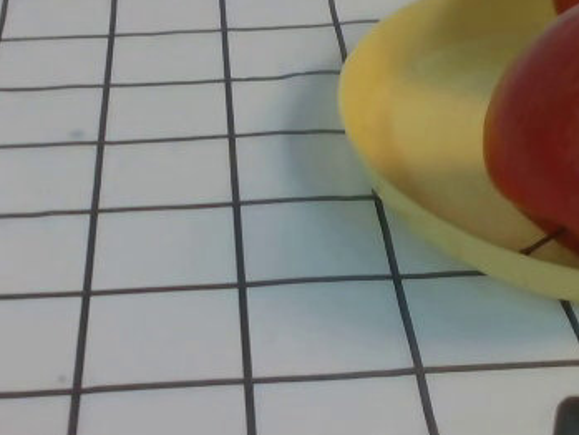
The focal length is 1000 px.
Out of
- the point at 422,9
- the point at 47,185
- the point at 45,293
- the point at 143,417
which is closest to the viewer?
the point at 143,417

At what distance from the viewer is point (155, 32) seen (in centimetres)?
41.4

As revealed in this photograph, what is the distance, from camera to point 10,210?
1.072ft

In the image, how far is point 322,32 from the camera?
0.411 m

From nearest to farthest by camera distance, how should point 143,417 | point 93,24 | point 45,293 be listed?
point 143,417 < point 45,293 < point 93,24

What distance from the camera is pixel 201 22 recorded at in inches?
16.50

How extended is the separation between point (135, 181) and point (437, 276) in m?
0.107

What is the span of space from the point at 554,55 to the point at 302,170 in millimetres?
102

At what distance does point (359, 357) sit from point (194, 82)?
0.498 ft

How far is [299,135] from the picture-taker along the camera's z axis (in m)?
0.357

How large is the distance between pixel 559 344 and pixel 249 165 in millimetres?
121

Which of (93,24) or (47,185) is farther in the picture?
(93,24)

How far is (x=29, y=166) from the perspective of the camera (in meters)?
0.345

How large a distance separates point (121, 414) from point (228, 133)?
129 millimetres

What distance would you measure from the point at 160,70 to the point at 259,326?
0.472ft

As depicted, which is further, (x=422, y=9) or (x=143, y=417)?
(x=422, y=9)

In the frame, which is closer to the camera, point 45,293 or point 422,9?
point 45,293

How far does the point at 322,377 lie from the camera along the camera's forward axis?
271 mm

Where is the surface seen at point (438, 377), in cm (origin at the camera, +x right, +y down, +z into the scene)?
(4.0, 4.3, 27.1)

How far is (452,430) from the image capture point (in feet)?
0.845

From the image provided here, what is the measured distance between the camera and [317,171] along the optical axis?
0.340 m

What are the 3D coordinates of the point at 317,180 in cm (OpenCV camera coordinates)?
(0.9, -1.3, 33.7)

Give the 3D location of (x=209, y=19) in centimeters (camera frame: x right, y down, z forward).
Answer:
(-3.3, -8.3, 42.1)
